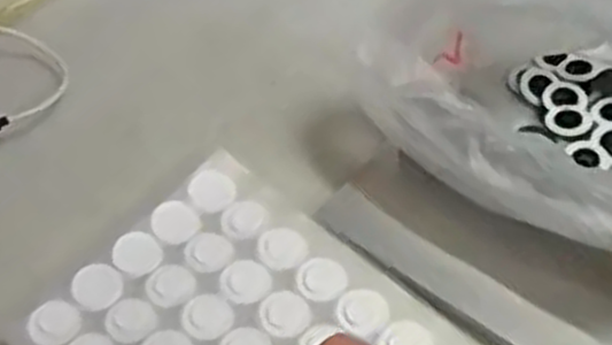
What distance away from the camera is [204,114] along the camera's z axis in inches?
23.14

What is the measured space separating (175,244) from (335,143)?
0.408 ft

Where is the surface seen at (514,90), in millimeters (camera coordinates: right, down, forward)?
(133, -53, 589)

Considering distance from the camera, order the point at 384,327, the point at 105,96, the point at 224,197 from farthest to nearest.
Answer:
the point at 105,96 > the point at 224,197 > the point at 384,327

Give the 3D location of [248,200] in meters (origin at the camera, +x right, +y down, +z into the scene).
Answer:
(-0.033, 0.016, 0.520)

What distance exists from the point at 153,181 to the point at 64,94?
9.5 cm

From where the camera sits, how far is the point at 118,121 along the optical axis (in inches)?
22.95

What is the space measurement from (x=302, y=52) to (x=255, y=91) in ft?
0.148

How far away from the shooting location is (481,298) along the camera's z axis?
49.3 cm

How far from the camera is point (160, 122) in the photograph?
58.3cm

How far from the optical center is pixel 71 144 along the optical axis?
1.865 ft

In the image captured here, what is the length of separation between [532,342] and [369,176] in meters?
0.131

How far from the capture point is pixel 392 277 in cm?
50.0

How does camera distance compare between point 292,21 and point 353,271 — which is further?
point 292,21

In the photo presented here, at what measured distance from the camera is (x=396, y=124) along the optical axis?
0.502m

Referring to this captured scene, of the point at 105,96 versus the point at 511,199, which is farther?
the point at 105,96

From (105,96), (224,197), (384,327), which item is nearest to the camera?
(384,327)

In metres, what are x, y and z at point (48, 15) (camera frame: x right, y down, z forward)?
(-0.187, -0.114, 0.647)

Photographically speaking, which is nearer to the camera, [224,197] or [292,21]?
[224,197]

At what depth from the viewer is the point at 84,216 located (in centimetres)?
53.4

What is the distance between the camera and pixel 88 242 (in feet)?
1.714

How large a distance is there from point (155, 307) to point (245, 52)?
21.6 centimetres

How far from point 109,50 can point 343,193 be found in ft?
0.674
